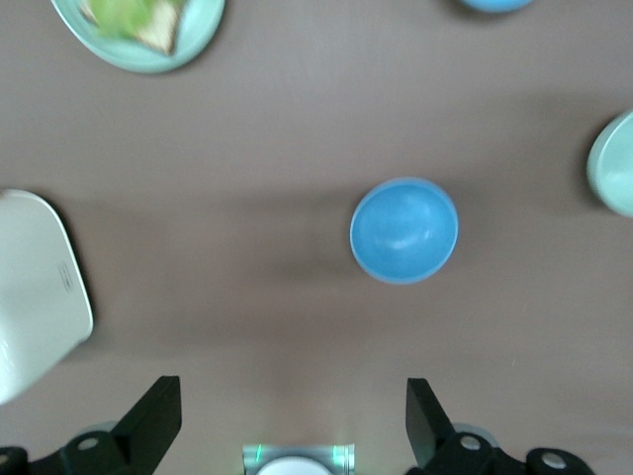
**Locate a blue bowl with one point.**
(405,231)

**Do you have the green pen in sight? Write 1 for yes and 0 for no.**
0

